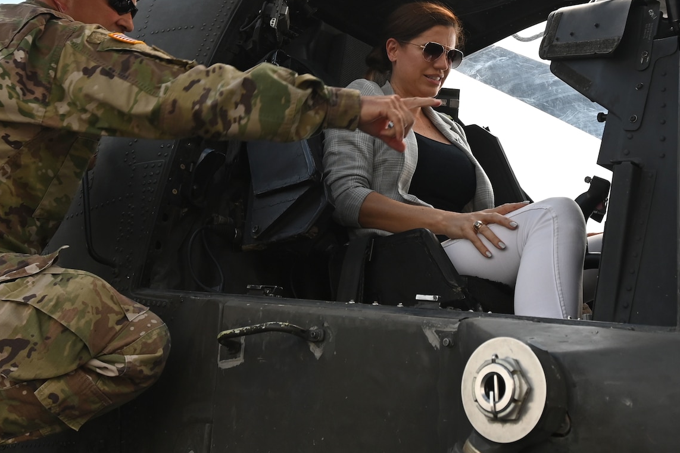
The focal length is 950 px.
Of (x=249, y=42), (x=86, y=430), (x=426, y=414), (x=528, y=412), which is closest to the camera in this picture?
(x=528, y=412)

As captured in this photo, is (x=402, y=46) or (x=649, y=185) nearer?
(x=649, y=185)

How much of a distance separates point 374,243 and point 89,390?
0.93 metres

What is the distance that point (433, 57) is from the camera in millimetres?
3231

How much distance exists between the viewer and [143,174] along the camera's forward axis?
9.37 feet

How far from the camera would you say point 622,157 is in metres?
2.37

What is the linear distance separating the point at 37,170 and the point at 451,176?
140 cm

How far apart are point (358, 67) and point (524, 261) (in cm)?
148

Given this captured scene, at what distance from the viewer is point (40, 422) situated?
89.0 inches

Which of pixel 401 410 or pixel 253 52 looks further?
pixel 253 52

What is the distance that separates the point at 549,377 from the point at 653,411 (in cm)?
21

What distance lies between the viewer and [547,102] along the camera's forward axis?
3402 mm

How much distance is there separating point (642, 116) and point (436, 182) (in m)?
0.97

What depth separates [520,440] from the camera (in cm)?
159

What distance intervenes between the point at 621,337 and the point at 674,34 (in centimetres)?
97

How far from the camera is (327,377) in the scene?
2.17m

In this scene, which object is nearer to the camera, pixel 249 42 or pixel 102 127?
pixel 102 127

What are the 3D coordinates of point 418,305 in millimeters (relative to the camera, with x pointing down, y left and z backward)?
(207, -206, -2536)

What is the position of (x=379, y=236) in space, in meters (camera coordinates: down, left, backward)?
(0.03, -0.11, -2.75)

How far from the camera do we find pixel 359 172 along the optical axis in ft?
9.65

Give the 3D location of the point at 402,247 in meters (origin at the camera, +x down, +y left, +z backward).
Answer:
(0.06, -0.17, -2.67)

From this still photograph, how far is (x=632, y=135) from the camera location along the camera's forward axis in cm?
236

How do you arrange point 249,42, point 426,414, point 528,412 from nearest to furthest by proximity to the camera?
point 528,412, point 426,414, point 249,42
